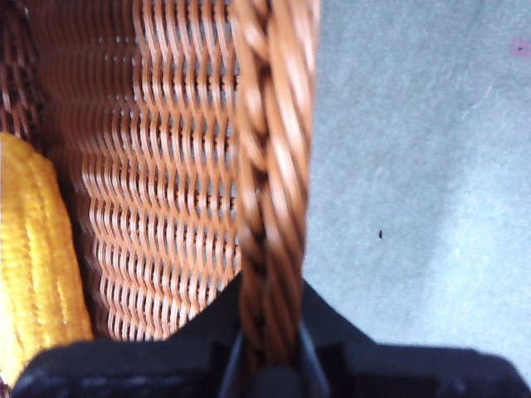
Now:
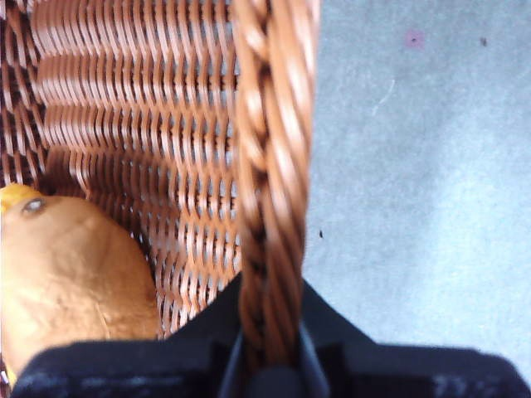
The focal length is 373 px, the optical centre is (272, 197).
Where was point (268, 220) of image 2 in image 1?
moved
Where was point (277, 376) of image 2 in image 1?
on the gripper
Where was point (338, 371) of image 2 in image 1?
on the gripper
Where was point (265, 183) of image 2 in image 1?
moved
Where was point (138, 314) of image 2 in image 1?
moved
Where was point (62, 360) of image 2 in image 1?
on the gripper
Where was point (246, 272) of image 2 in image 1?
on the gripper
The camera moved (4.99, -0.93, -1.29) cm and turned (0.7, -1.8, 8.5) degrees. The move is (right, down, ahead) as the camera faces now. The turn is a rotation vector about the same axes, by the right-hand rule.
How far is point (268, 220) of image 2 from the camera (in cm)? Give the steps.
Match in image 1: it moved, so can't triangulate
Depth by eye ≈ 7.8 cm
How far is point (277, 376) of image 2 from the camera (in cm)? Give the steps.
Match in image 1: it moves with the camera, so can't triangulate
Depth by eye ≈ 7.0 cm
